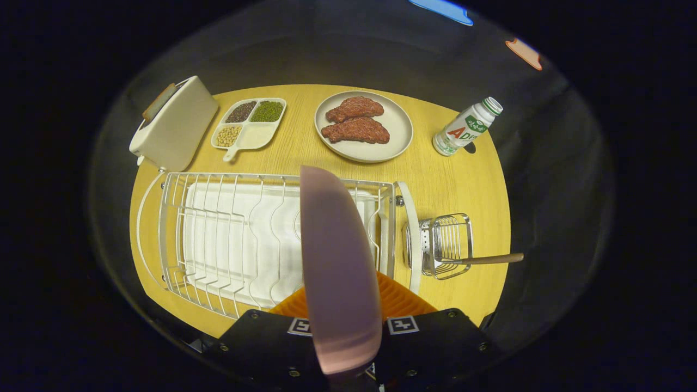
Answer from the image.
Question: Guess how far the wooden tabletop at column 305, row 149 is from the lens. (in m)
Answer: Around 0.319 metres.

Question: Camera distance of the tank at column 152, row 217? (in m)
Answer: I'd need a view that shows the tank, and this one doesn't.

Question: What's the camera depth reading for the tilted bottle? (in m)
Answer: Around 0.249 metres.

